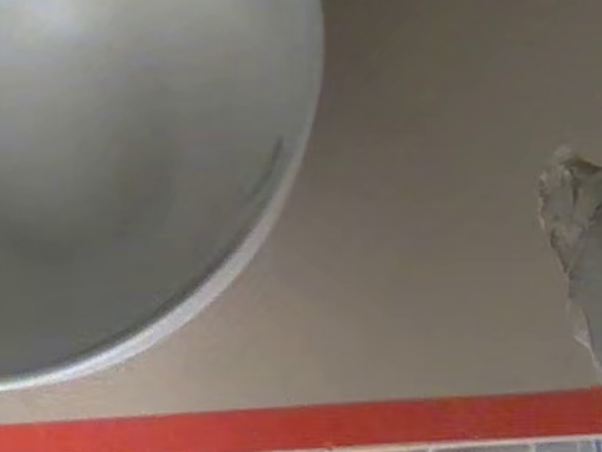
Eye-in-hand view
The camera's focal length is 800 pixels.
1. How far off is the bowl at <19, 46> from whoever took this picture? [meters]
It's 0.192 m away.
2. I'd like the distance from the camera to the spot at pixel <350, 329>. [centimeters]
It's roughly 19.0 cm from the lens.
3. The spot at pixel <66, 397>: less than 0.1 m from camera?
No
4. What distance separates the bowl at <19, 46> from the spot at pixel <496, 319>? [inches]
About 5.2 in, straight-line.
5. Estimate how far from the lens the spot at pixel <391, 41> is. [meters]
I'd estimate 0.213 m.
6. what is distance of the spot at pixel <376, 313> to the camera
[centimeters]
19.1 cm or so.
